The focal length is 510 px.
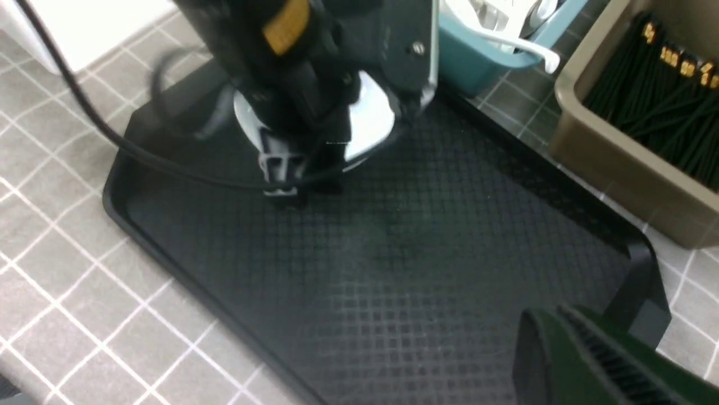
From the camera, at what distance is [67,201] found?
1.336 feet

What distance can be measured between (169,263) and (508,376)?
277 mm

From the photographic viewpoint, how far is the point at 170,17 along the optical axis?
49.8cm

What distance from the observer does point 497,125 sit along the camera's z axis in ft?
1.60

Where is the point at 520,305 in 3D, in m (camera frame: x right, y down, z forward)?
(0.127, 0.078, 0.428)

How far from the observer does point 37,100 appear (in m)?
0.44

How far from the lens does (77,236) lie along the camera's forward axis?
0.40m

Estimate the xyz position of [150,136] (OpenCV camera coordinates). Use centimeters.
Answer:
(-17.9, -6.1, 41.7)

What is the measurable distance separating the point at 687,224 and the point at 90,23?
0.54 meters

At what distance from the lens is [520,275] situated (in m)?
0.44

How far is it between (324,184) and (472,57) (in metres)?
0.17

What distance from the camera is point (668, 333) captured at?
17.20 inches

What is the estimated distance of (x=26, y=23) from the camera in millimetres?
390

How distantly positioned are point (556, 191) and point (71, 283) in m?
0.42

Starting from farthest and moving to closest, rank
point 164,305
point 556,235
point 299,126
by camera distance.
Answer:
point 556,235 > point 164,305 > point 299,126

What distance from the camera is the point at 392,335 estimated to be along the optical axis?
0.40m

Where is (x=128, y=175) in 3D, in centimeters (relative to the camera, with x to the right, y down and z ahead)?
(-19.5, -3.0, 41.4)

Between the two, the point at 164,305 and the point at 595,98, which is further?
the point at 595,98

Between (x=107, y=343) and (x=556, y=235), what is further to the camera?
(x=556, y=235)

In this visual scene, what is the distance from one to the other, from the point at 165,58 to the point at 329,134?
0.23 metres

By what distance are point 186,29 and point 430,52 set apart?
304 millimetres

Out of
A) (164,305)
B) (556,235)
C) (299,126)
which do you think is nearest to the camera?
(299,126)

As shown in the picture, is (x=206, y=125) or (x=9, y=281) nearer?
(x=9, y=281)
